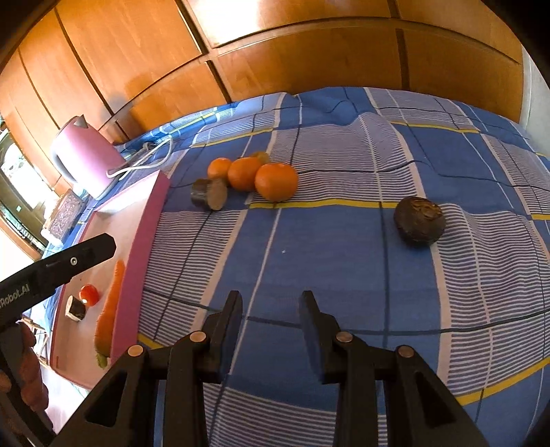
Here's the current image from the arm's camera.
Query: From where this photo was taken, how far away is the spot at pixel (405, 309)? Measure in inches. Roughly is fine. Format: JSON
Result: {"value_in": 4}
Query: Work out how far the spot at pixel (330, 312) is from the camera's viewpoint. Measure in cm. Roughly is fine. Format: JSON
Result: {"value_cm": 13}
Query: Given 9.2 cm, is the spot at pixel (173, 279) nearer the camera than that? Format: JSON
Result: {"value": false}
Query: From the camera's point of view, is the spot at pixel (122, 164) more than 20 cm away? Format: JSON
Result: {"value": true}
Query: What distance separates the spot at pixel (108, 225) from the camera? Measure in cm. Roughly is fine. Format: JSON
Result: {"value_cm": 30}
